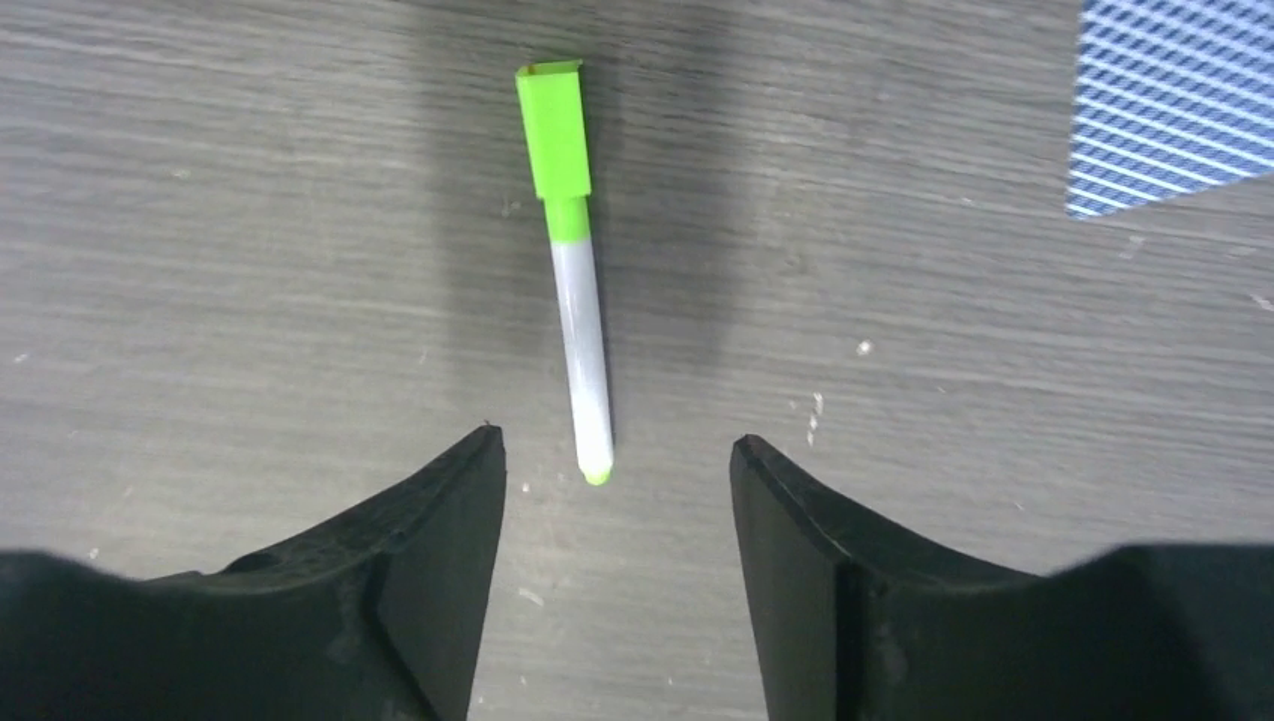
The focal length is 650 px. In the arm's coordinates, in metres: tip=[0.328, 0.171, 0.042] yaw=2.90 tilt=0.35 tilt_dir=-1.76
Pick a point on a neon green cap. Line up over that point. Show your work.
Neon green cap: at (550, 98)
Going straight down, the gripper lands at: (619, 386)
Offset right in the picture ≈ -0.012 m
Offset up in the picture ≈ 0.073 m
Picture right, in the arm's axes = (cos(yaw), sin(yaw)) = (cos(2.90), sin(2.90)) = (-0.971, 0.239)
Picture up, in the arm's axes = (-sin(yaw), cos(yaw)) = (-0.239, -0.971)
Move = offset right × picture right + offset up × picture up = -0.012 × (-0.971, 0.239) + 0.073 × (-0.239, -0.971) = (-0.006, -0.074) m
New position = tip + move = (0.328, 0.171) + (-0.006, -0.074) = (0.322, 0.097) m
Distance to move = √((-0.006)² + (-0.074)²) = 0.074 m
Lined up to begin with (within 0.02 m)? 0.074 ≥ 0.02, so no
